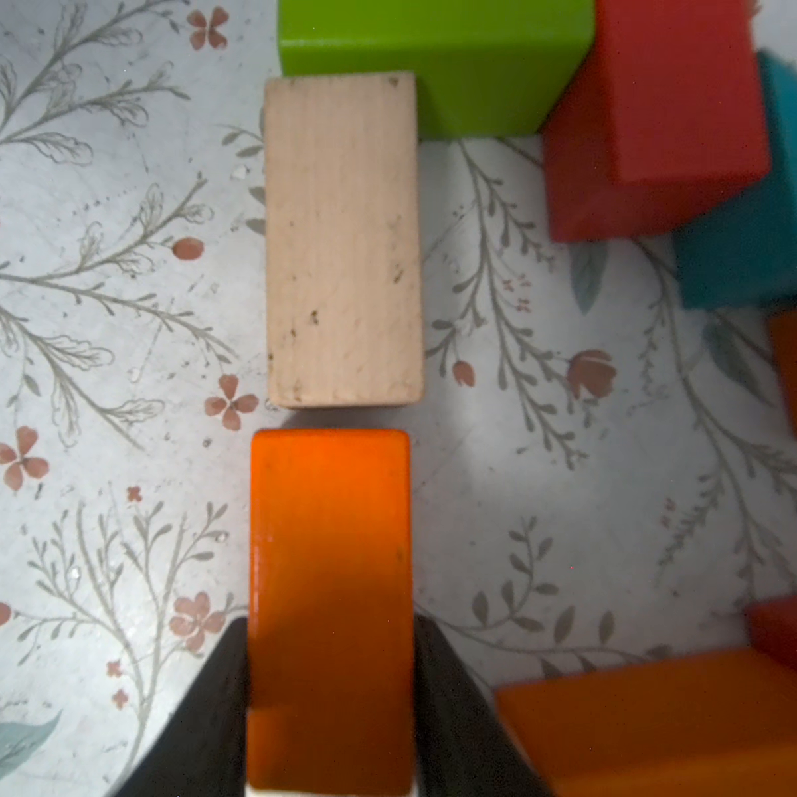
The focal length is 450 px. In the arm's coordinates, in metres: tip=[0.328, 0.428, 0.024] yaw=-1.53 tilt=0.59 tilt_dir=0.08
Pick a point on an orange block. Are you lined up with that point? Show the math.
Orange block: at (331, 574)
Going straight down, the gripper lands at: (338, 646)
Offset right in the image: about -0.001 m
Offset up in the image: about 0.017 m
Image right, in the arm's axes = (cos(yaw), sin(yaw)) = (cos(-1.53), sin(-1.53)) = (0.041, -0.999)
Image up, in the arm's axes = (-sin(yaw), cos(yaw)) = (0.999, 0.041)
Move = offset right * image right + offset up * image up = -0.001 * (0.041, -0.999) + 0.017 * (0.999, 0.041) = (0.017, 0.002) m
Goal = tip + move = (0.328, 0.428) + (0.017, 0.002) = (0.345, 0.430) m
Distance to move = sqrt(0.017^2 + 0.002^2) = 0.017 m
Lined up (within 0.02 m)? 0.017 < 0.02, so yes
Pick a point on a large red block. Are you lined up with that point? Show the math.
Large red block: at (655, 134)
Going straight down, the gripper lands at: (338, 646)
Offset right in the image: about 0.060 m
Offset up in the image: about 0.094 m
Image right, in the arm's axes = (cos(yaw), sin(yaw)) = (cos(-1.53), sin(-1.53)) = (0.041, -0.999)
Image up, in the arm's axes = (-sin(yaw), cos(yaw)) = (0.999, 0.041)
Move = offset right * image right + offset up * image up = 0.060 * (0.041, -0.999) + 0.094 * (0.999, 0.041) = (0.096, -0.056) m
Goal = tip + move = (0.328, 0.428) + (0.096, -0.056) = (0.424, 0.372) m
Distance to move = sqrt(0.096^2 + (-0.056)^2) = 0.111 m
Lined up (within 0.02 m)? 0.111 >= 0.02, so no
